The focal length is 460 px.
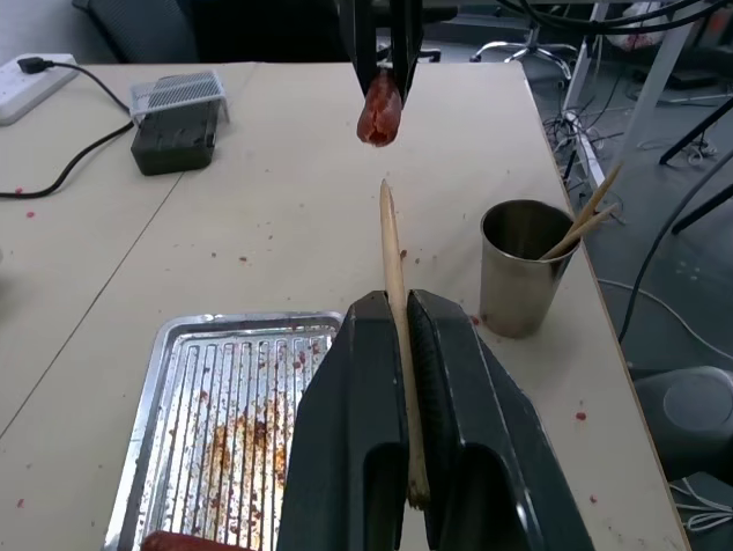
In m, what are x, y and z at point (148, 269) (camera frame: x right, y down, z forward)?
(-0.194, -0.006, 0.404)

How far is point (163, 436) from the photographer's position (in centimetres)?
27.8

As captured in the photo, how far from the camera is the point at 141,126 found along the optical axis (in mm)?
546

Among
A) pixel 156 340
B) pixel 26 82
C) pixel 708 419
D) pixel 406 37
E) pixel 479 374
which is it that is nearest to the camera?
pixel 479 374

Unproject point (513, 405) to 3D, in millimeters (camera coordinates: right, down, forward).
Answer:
(21, 18, 64)

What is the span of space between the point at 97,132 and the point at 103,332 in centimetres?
38.6

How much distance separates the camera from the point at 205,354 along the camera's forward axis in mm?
323

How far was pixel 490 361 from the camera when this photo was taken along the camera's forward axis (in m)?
0.070

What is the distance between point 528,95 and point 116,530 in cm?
64.2

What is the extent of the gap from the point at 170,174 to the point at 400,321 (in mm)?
505

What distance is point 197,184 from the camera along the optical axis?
0.504 meters

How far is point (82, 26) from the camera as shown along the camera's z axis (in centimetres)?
82.4

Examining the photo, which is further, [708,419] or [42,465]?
[708,419]

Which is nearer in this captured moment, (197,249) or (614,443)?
(614,443)

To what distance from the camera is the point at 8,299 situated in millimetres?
385

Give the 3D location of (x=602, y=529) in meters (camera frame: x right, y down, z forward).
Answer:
(0.125, 0.134, 0.237)

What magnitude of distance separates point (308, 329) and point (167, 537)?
0.154 meters

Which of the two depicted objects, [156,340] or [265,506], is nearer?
[265,506]

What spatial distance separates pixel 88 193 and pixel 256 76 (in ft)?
1.112

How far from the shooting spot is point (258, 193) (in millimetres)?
484

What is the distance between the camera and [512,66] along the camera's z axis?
68.7cm

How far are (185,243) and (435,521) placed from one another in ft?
1.346

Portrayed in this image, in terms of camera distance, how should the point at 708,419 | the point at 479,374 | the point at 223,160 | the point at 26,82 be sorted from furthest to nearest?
the point at 26,82 > the point at 223,160 > the point at 708,419 > the point at 479,374
